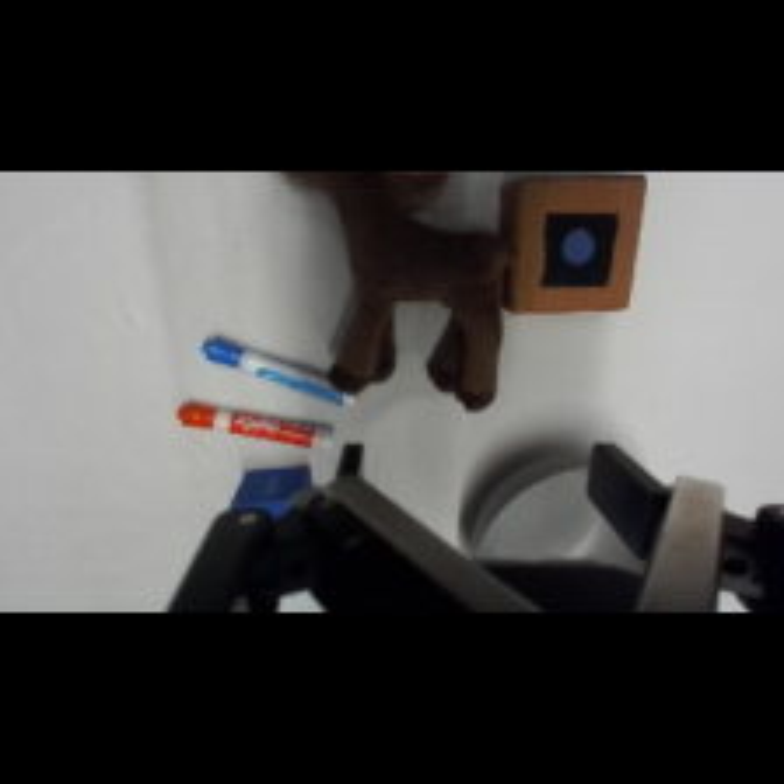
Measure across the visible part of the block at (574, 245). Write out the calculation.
Physical size ≈ 8.3 cm
Edge pixels: (516, 245), (635, 245)
Apparent size = 635 - 516 = 119 px
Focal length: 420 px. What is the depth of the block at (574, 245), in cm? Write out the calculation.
Depth = focal length × physical size / apparent size = 420 × 8.3 / 119 = 29.3 cm
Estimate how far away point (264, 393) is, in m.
0.345
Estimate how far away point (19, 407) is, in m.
0.334
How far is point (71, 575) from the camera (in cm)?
38.6
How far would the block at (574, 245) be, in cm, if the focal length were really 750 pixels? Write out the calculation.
Depth = focal length × physical size / apparent size = 750 × 8.3 / 119 = 52.3 cm
